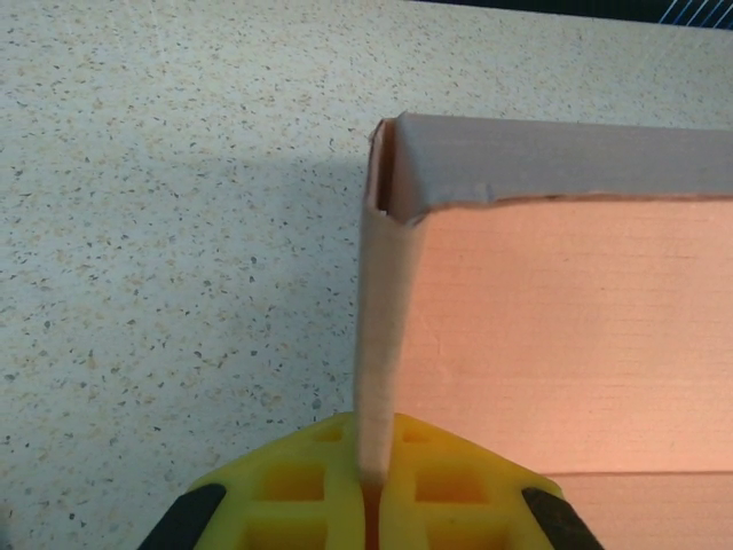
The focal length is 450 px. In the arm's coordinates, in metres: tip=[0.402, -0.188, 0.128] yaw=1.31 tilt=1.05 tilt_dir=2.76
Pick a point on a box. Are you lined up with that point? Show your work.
Box: at (561, 345)
Spot straight below the gripper: (318, 495)
Gap right in the picture ≈ 0.044 m
Gap up in the picture ≈ 0.022 m
Picture right, in the arm's axes = (cos(yaw), sin(yaw)) = (cos(1.31), sin(1.31)) = (0.258, 0.966)
Picture up, in the arm's axes = (-sin(yaw), cos(yaw)) = (-0.966, 0.258)
Move = gap right × picture right + gap up × picture up = 0.044 × (0.258, 0.966) + 0.022 × (-0.966, 0.258) = (-0.010, 0.048) m
Target = tip + move = (0.402, -0.188) + (-0.010, 0.048) = (0.392, -0.140) m
Length of the move = √((-0.010)² + 0.048²) = 0.049 m
Lined up (within 0.02 m)? 0.049 ≥ 0.02, so no
